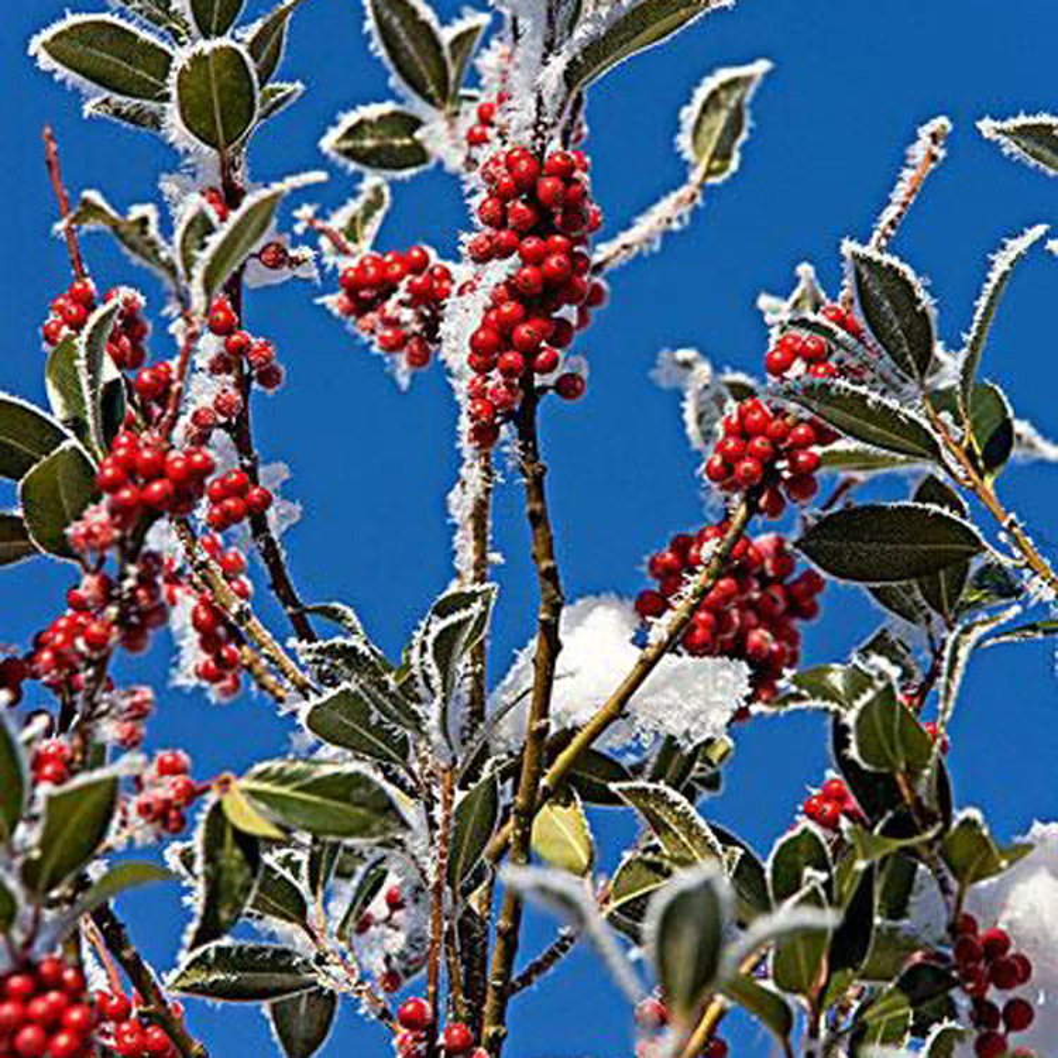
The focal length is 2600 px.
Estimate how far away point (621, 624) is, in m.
0.978
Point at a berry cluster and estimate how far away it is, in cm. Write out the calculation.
Location: (535, 285)
Opposite edges: (490, 446), (552, 153)
Size in pixels = √((552 − 490)² + (446 − 153)²) = 299 px
Real size ≈ 9.7 cm
Distance = focal length × real size / size in pixels = 2600 × 9.7 / 299 = 84.3 cm
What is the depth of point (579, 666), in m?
0.951
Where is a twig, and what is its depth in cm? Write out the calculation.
Location: (635, 675)
Opposite edges: (491, 861), (751, 500)
Size in pixels = √((751 − 491)² + (861 − 500)²) = 445 px
Real size ≈ 14.3 cm
Distance = focal length × real size / size in pixels = 2600 × 14.3 / 445 = 83.6 cm
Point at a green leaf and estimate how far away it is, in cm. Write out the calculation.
Location: (888, 542)
Opposite edges: (797, 545), (982, 540)
Size in pixels = √((982 − 797)² + (545 − 540)²) = 185 px
Real size ≈ 6.3 cm
Distance = focal length × real size / size in pixels = 2600 × 6.3 / 185 = 88.5 cm
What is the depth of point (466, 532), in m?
0.987
